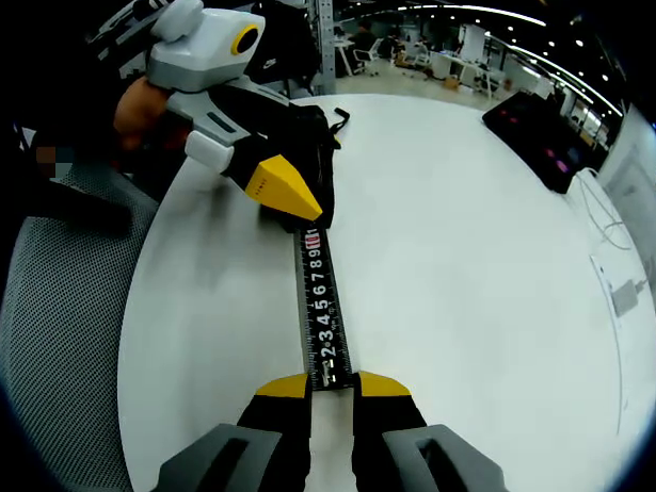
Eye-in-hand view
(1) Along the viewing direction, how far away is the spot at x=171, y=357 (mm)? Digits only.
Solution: 129
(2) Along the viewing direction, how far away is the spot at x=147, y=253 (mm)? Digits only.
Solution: 195
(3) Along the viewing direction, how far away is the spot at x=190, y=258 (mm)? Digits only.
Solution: 184
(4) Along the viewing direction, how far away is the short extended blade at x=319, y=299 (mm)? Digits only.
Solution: 127
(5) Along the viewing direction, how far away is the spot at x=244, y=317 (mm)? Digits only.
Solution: 147
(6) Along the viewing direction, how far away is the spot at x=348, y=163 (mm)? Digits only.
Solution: 240
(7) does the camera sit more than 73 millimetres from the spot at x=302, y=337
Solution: yes
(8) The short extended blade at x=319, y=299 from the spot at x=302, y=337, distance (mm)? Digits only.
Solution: 33
